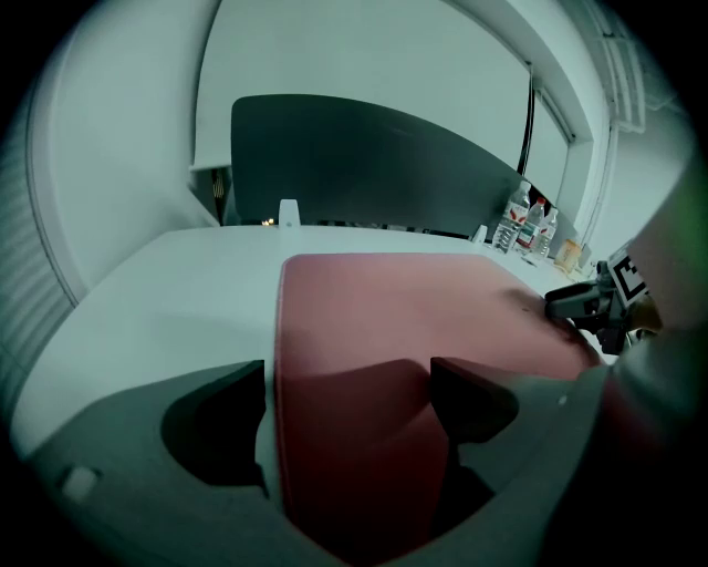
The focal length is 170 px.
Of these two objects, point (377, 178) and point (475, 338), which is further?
point (377, 178)

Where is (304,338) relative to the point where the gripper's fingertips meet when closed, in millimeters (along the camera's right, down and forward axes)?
(-46, -10, 10)

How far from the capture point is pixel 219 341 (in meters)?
0.104

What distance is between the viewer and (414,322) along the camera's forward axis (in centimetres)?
14.7

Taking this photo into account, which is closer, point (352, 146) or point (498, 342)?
point (498, 342)

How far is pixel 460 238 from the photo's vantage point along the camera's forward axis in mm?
447

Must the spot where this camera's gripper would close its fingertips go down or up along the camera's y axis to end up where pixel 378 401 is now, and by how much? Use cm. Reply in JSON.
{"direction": "down", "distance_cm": 2.0}

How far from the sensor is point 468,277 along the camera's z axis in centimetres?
24.0

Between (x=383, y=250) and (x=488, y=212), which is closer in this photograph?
(x=383, y=250)

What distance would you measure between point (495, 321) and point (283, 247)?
1.004 ft

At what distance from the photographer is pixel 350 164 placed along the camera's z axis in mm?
278

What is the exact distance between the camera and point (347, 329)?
5.22 inches

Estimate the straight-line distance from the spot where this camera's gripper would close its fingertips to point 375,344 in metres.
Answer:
0.016

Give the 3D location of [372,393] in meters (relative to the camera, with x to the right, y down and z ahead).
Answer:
(0.011, 0.070, 0.092)

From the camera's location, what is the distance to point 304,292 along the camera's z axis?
0.164 m

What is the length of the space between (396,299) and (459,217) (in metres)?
0.375

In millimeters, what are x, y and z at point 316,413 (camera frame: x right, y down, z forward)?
(-21, 75, 78)

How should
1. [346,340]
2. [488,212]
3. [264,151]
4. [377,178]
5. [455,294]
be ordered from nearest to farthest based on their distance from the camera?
[346,340] → [455,294] → [264,151] → [377,178] → [488,212]

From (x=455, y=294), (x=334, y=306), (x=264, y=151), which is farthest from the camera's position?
(x=264, y=151)

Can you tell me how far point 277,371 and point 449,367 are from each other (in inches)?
4.20

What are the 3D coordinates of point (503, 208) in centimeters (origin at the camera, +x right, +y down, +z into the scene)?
(46.6, -22.4, 39.4)

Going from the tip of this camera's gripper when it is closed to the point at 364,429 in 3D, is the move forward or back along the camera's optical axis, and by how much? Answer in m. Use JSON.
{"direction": "back", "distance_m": 0.036}

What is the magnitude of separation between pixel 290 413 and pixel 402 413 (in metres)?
0.065

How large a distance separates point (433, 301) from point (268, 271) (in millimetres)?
196

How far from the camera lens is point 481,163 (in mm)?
303

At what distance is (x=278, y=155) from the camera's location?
0.243 meters

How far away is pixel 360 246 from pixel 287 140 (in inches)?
9.19
